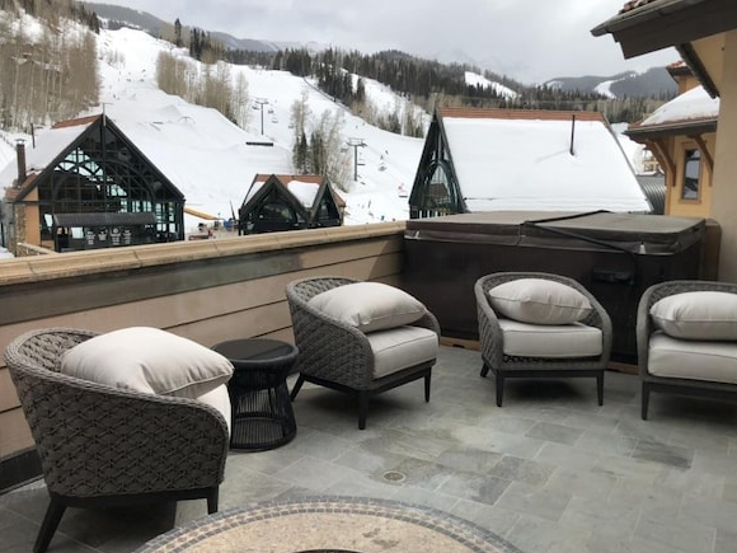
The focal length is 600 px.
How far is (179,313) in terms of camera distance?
10.4 ft

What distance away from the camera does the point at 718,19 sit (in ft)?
11.8

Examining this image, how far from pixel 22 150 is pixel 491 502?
1076 inches

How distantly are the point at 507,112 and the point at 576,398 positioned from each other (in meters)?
17.8

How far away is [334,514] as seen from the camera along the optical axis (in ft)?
4.78

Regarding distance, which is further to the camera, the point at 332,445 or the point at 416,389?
the point at 416,389

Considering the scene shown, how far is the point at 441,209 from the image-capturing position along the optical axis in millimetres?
19809

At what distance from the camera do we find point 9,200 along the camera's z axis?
78.0 ft

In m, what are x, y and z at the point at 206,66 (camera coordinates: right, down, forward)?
(-19.24, -24.93, 71.37)

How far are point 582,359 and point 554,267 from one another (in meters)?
1.11

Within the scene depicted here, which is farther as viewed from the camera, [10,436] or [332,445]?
[332,445]

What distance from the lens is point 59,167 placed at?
2425 centimetres

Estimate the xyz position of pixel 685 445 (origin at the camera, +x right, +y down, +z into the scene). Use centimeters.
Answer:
(152, 81, 284)

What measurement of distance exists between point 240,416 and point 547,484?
1.55 m

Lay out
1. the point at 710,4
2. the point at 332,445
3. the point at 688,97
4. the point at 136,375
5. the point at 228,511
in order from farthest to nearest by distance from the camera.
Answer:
the point at 688,97 → the point at 710,4 → the point at 332,445 → the point at 136,375 → the point at 228,511

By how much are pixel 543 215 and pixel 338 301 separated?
2776 millimetres

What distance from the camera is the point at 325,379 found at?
3173mm

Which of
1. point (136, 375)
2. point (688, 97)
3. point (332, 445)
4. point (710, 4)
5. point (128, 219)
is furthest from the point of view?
point (128, 219)

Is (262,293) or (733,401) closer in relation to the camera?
(733,401)

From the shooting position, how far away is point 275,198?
2599cm

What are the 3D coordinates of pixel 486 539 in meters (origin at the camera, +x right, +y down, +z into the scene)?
(0.26, 0.59, 1.34)

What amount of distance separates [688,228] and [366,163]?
5835 centimetres

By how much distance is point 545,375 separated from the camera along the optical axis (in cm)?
338
